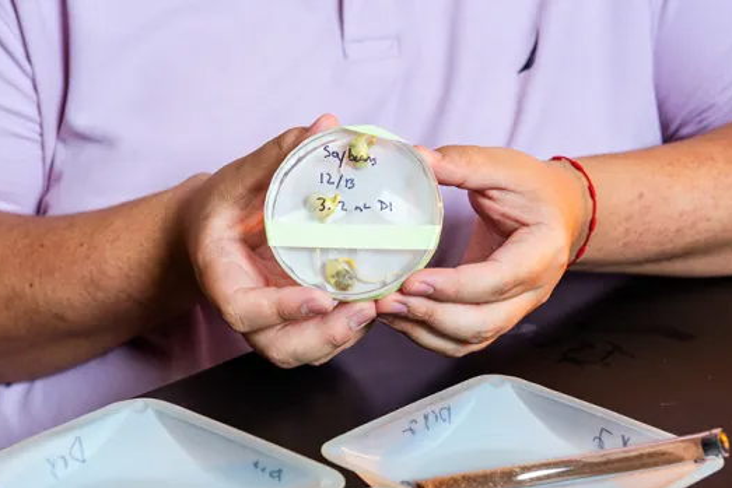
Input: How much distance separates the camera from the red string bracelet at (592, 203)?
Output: 94.5 cm
